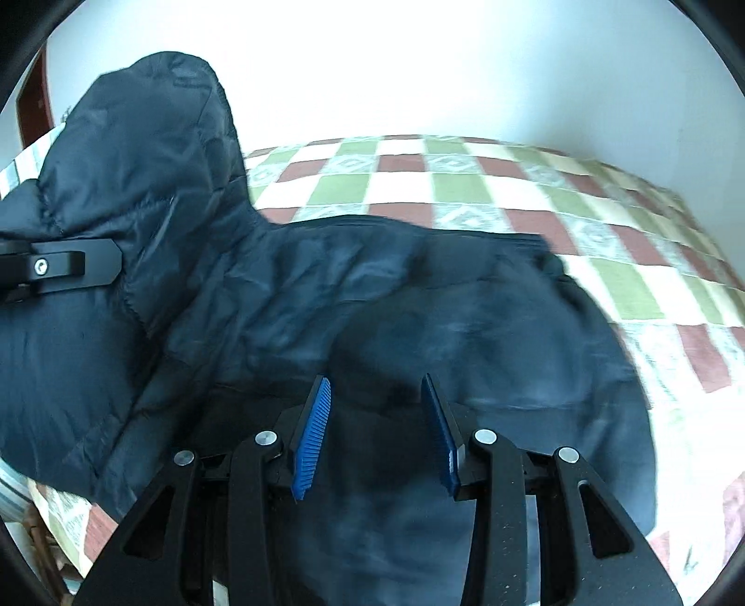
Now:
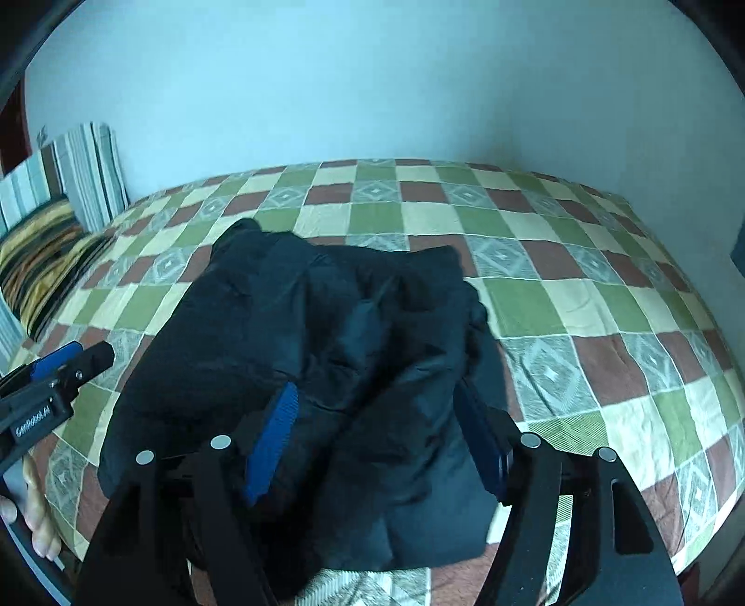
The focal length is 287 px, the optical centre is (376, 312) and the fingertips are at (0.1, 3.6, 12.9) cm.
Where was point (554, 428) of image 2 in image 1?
[676, 416]
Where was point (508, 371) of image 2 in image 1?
[628, 356]
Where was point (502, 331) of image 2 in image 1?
[618, 314]
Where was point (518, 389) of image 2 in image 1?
[641, 374]
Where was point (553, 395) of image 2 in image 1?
[670, 383]
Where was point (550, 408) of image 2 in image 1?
[670, 395]
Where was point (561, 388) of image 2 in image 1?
[674, 375]
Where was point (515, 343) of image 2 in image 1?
[630, 327]
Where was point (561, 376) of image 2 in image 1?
[672, 363]
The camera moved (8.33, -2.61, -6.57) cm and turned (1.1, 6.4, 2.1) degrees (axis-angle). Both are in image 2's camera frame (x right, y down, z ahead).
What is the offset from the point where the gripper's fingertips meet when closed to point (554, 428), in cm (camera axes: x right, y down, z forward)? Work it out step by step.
Same point in image 1: (676, 416)
Lens distortion: too large to triangulate
Depth by eye: about 23.1 cm
Right of the camera: about 18.0 cm
Down from the camera: about 11.7 cm
From the fingertips = (right, down, depth) - fingertips = (18.0, 11.7, 23.1) - (0.1, 3.6, 12.9) = (17.9, 8.1, 10.2) cm
Would closing now pinch that exact spot? no
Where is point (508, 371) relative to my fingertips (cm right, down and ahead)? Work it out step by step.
Same point in image 1: (628, 356)
Lens distortion: too large to triangulate
Depth by eye: about 28.5 cm
Right of the camera: about 14.4 cm
Down from the camera: about 6.5 cm
From the fingertips = (right, down, depth) - fingertips = (14.4, 6.5, 28.5) - (0.1, 3.6, 12.9) = (14.3, 2.9, 15.6) cm
Would closing now pinch that exact spot? no
